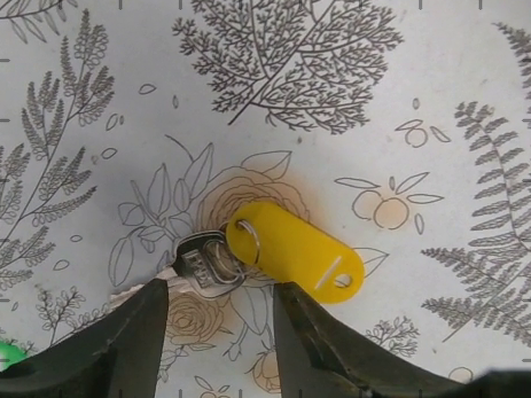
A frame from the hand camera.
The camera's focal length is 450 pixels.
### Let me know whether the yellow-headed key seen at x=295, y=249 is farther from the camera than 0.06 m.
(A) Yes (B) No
(A)

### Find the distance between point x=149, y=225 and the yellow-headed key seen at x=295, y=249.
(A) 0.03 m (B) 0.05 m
(B)

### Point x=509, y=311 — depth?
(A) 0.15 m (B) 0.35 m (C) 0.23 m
(A)

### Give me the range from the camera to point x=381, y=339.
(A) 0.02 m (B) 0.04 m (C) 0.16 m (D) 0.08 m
(C)

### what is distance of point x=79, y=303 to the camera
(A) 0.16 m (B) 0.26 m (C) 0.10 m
(A)

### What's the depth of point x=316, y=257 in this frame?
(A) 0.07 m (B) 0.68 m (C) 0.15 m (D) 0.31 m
(C)

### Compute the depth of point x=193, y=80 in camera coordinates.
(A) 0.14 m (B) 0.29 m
(A)

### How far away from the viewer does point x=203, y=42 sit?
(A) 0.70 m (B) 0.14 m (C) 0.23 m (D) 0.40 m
(B)

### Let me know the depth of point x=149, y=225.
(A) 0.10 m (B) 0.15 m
(B)

